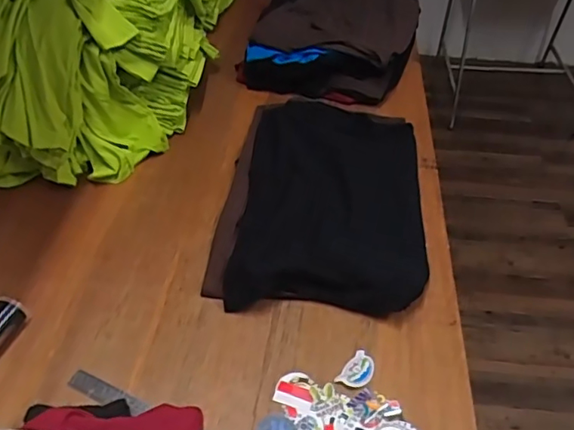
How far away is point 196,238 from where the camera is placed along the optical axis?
3.152 feet

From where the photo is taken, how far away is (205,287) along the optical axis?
89.1 centimetres

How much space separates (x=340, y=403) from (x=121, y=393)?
1.002 feet

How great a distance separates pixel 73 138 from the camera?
100.9cm

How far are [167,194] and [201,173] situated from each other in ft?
0.281

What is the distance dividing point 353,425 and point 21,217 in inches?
26.45

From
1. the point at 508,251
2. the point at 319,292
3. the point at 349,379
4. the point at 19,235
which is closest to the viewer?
the point at 349,379

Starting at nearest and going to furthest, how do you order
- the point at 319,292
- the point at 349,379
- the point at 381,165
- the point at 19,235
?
the point at 349,379, the point at 319,292, the point at 19,235, the point at 381,165

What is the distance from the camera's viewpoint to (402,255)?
93.4 cm

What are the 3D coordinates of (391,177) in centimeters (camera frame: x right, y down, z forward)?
(21.2, -7.6, 107.2)

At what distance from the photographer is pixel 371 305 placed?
2.804 feet

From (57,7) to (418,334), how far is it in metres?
0.822

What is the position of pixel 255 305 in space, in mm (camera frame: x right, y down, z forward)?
(-50, 146, 867)

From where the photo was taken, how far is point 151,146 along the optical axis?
3.684 feet

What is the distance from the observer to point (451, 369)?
2.611ft

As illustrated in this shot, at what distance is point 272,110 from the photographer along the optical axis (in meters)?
1.194

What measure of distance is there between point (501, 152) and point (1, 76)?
83.39 inches

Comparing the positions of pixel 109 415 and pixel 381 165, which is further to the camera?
pixel 381 165

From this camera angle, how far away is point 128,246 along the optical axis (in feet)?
3.092

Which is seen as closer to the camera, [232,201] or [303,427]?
[303,427]

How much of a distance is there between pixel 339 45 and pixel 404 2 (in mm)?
443

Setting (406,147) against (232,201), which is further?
(406,147)

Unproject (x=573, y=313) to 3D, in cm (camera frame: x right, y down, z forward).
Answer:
(102.4, 35.3, 185.4)
